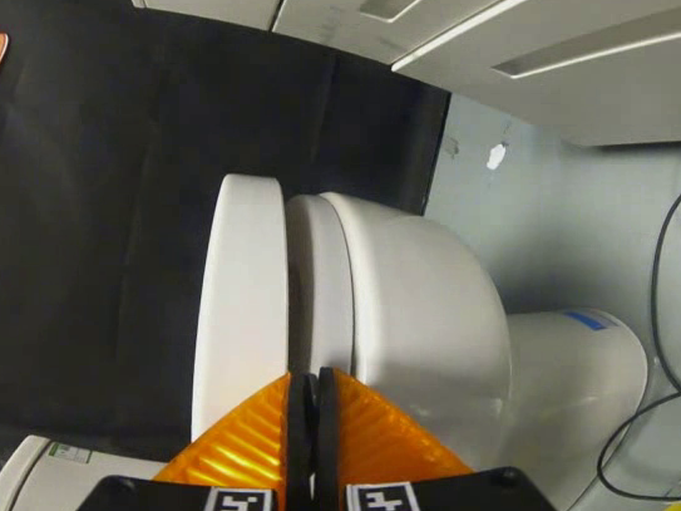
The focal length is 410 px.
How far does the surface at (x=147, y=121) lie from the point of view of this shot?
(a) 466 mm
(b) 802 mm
b
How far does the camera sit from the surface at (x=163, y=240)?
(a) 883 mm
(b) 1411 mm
a
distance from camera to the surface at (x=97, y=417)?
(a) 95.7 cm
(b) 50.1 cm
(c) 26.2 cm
a
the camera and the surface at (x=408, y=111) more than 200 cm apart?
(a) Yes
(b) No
b
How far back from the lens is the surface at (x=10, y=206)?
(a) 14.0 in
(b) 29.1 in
b
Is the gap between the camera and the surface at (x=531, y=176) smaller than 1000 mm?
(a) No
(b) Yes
b
